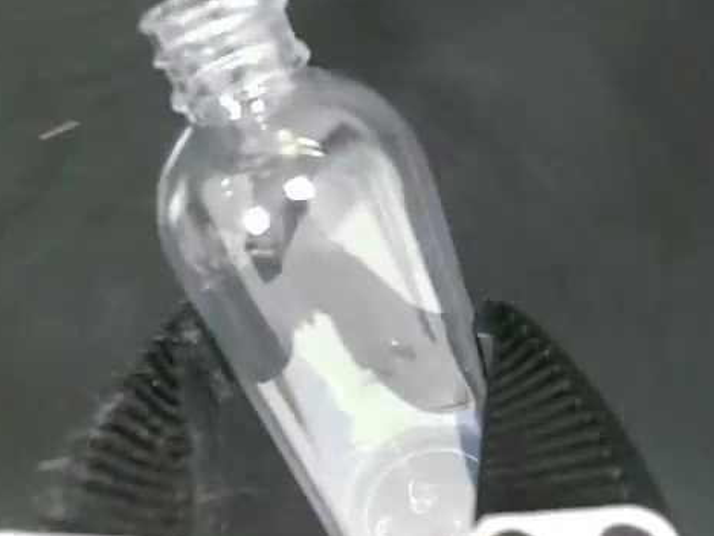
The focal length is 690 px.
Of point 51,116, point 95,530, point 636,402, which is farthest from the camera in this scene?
point 636,402

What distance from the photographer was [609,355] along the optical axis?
172mm

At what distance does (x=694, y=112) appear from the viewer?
0.144 meters

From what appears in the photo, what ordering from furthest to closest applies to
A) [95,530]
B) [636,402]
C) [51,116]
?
[636,402] → [51,116] → [95,530]

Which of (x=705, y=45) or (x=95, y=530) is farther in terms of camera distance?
(x=705, y=45)

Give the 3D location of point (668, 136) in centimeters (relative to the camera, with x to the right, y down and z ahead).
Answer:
(6.6, -2.8, 14.6)

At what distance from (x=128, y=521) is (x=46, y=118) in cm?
7.5

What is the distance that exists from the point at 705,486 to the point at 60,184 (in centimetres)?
18.6

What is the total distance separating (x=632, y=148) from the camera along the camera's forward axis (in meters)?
0.146

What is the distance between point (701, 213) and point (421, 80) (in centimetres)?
7.4

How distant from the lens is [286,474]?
6.87 inches

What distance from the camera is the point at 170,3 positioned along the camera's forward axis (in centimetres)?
11.8

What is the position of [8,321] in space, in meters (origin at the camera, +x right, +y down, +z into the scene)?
(-0.071, 0.011, 0.143)

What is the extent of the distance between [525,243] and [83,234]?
0.303 ft

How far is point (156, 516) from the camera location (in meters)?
0.090

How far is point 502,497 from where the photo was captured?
9.0 centimetres

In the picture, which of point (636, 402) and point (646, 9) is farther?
point (636, 402)

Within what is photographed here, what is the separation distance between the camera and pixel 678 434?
18.8cm

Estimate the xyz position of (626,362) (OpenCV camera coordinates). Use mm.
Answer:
(67, 24, 174)

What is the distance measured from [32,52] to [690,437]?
0.182 metres

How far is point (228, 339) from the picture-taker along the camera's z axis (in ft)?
0.383

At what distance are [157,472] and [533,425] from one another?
0.052 meters

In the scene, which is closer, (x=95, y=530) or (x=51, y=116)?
(x=95, y=530)
